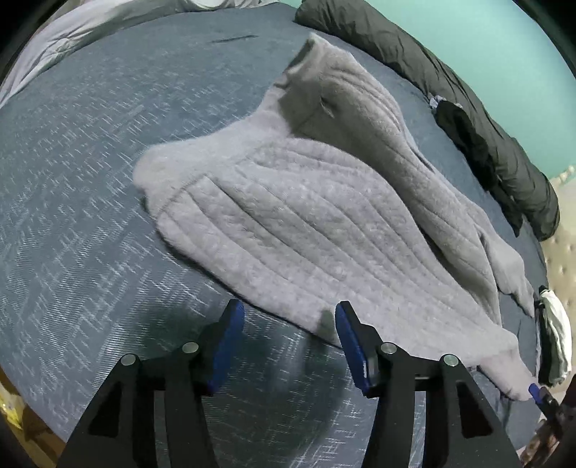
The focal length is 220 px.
The surface at (339,282) — depth?
A: 0.143 m
B: 0.017 m
C: 0.035 m
D: 0.071 m
-> A
which of the surface at (231,242) and the surface at (421,322) does the camera see from farther away
A: the surface at (421,322)
B: the surface at (231,242)
-> A
From where this photo was taken, how far away is the surface at (303,426)?
A: 0.053 m
B: 0.110 m
-> B
Depth-wise, the surface at (355,297) or the surface at (140,244): which comes first?
A: the surface at (355,297)
B: the surface at (140,244)
-> B
Work out how far the surface at (324,431) is from the camera's viewpoint.
A: 0.112 m
B: 0.189 m
C: 0.322 m
D: 0.066 m
-> A
